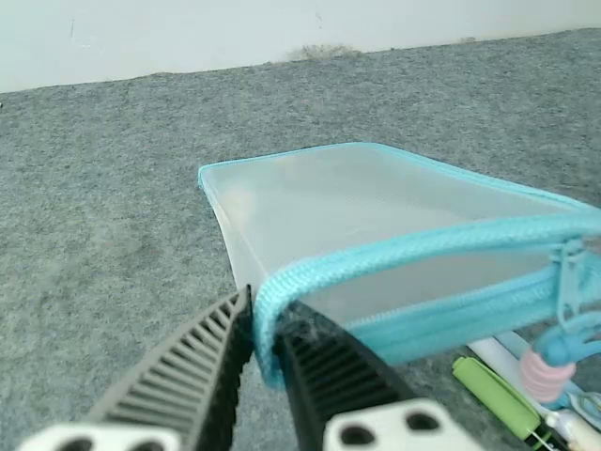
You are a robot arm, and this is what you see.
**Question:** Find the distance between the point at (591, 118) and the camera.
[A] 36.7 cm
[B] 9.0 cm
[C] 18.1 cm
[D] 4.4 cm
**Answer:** A

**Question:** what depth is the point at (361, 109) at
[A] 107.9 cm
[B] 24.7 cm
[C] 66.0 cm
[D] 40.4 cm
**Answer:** D

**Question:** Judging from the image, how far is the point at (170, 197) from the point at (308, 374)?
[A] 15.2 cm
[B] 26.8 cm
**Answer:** B

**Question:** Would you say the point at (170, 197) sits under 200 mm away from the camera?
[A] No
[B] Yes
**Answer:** A

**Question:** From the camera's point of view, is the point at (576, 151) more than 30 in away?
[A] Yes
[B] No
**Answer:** B

